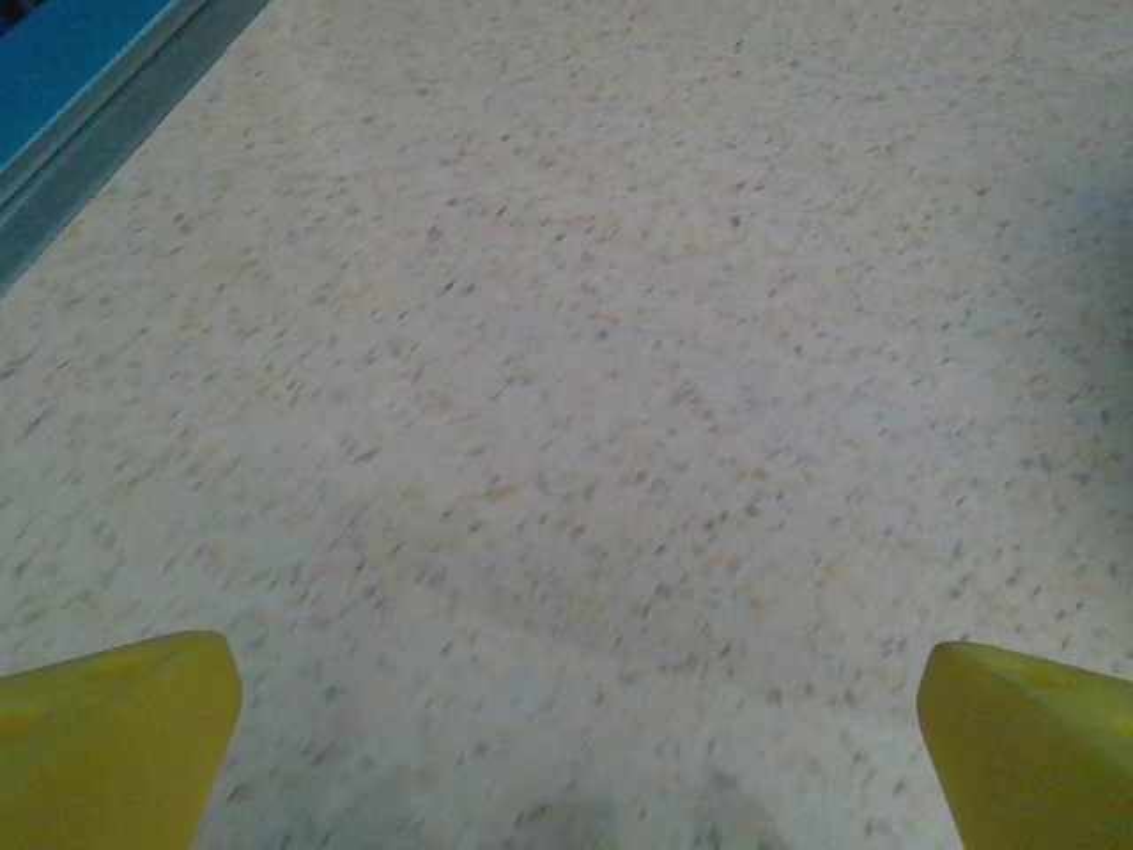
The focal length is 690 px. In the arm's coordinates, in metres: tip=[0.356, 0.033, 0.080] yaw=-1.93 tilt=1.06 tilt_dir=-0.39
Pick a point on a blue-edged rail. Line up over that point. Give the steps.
Blue-edged rail: at (80, 107)
Where the gripper would land: (560, 753)
Offset right in the picture ≈ -0.216 m
Offset up in the picture ≈ 0.256 m
Picture right, in the arm's axes = (cos(yaw), sin(yaw)) = (cos(-1.93), sin(-1.93)) = (-0.352, -0.936)
Picture up, in the arm's axes = (-sin(yaw), cos(yaw)) = (0.936, -0.352)
Move = offset right × picture right + offset up × picture up = -0.216 × (-0.352, -0.936) + 0.256 × (0.936, -0.352) = (0.316, 0.112) m
New position = tip + move = (0.356, 0.033) + (0.316, 0.112) = (0.672, 0.145) m
Distance to move = √(0.316² + 0.112²) = 0.335 m
Lined up already (within 0.02 m)? 0.335 ≥ 0.02, so no
